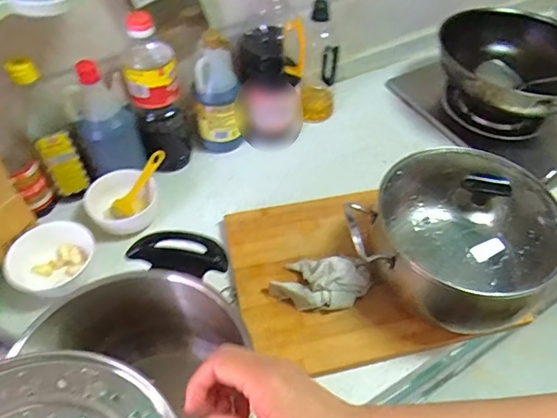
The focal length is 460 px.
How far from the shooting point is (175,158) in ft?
2.604

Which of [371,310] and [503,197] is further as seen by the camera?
[371,310]

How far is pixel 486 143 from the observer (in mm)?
888

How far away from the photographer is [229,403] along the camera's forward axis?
37.1 cm

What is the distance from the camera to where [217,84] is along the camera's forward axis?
76.7cm

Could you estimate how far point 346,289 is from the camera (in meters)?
0.625

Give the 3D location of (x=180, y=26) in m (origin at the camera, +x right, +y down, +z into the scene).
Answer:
(-0.155, -0.291, 0.748)

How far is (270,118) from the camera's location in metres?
0.806

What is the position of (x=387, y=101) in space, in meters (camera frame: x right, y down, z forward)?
(0.216, -0.213, 0.908)

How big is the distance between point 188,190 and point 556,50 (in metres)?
0.737

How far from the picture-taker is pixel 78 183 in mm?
743

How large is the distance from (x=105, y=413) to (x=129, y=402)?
0.017 m

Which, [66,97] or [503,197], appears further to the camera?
[66,97]

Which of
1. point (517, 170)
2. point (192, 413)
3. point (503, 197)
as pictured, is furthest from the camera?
point (517, 170)

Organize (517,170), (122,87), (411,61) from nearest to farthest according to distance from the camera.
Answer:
(517,170), (122,87), (411,61)

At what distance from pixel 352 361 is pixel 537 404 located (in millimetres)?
311

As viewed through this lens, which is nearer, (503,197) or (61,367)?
(61,367)

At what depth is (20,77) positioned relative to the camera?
60.7cm

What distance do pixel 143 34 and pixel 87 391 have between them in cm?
47.2

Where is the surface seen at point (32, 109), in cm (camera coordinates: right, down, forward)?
(-33.9, -13.8, 66.0)

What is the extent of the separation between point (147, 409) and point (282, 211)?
42.8cm

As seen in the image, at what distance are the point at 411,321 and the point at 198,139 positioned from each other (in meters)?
0.463

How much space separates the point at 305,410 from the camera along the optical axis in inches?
12.42
